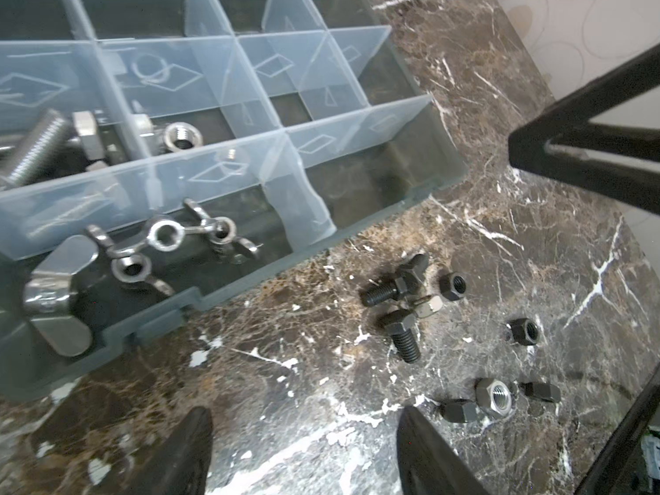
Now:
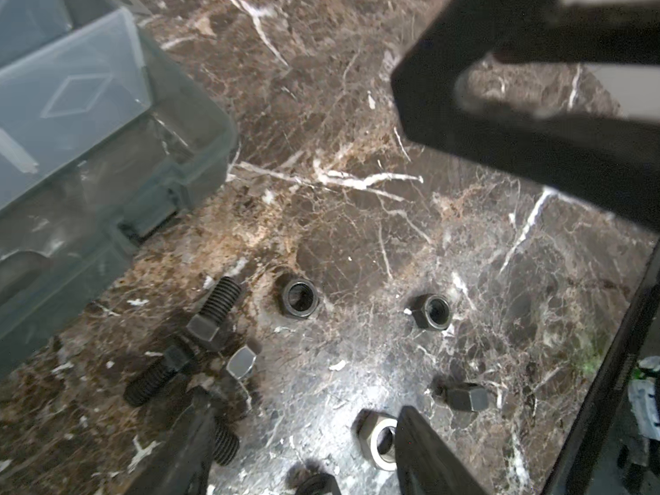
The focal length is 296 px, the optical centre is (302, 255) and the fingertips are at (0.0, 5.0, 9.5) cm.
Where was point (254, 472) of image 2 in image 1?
[417, 380]
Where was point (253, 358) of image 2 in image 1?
[442, 304]
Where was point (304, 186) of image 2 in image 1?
[458, 222]
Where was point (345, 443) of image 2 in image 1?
[467, 390]
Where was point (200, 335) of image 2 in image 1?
[419, 278]
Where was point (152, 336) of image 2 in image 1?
[373, 271]
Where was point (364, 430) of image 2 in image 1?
[481, 385]
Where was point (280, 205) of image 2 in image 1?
[444, 227]
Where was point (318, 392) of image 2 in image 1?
[455, 350]
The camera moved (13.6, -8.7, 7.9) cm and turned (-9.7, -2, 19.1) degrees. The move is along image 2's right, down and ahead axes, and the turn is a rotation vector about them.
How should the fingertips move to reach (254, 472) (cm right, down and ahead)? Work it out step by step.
Same point in image 1: (417, 380)
Lens distortion: small
Corrected for the turn = (417, 380) rotated by (9.7, 2, -19.1) degrees = (449, 283)
Disparity in x = 449 - 254 = 195 px
Pixels from centre = 449 - 302 = 147 px
Depth = (focal length · move right - pixels from centre · move ahead) / disparity = (296 · 13.6 - 147 · 7.9) / 195 = (4025.6 - 1161.3) / 195 = 2864.3 / 195 = 14.7 cm
Right of the camera ≈ -2.4 cm
Down from the camera ≈ 10.1 cm
Offset = (right, down, depth) - fingertips = (-2.4, 10.1, 14.7) - (0.0, 5.0, 9.5) = (-2.4, 5.1, 5.2) cm
Between the fingers? no
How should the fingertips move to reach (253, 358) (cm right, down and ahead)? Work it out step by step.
Same point in image 1: (442, 304)
Lens distortion: small
Corrected for the turn = (442, 304) rotated by (9.7, 2, -19.1) degrees = (455, 204)
Disparity in x = 455 - 253 = 202 px
Pixels from centre = 455 - 302 = 153 px
Depth = (focal length · move right - pixels from centre · move ahead) / disparity = (296 · 13.6 - 153 · 7.9) / 202 = (4025.6 - 1208.7) / 202 = 2816.9 / 202 = 13.9 cm
Right of the camera ≈ -2.3 cm
Down from the camera ≈ 4.6 cm
Offset = (right, down, depth) - fingertips = (-2.3, 4.6, 13.9) - (0.0, 5.0, 9.5) = (-2.3, -0.4, 4.4) cm
Between the fingers? no
